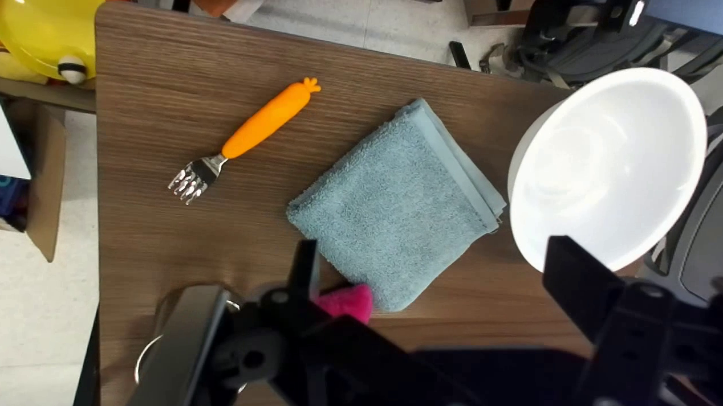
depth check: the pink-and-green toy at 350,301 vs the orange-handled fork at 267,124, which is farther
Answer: the pink-and-green toy
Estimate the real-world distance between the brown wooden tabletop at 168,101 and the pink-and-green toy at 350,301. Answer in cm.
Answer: approximately 25.2cm
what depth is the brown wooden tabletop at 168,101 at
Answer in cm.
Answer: approximately 34.5cm
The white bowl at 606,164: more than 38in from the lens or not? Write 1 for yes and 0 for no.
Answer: 0
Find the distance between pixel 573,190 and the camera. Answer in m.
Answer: approximately 0.468m
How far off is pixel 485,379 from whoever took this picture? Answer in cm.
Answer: approximately 8.5cm
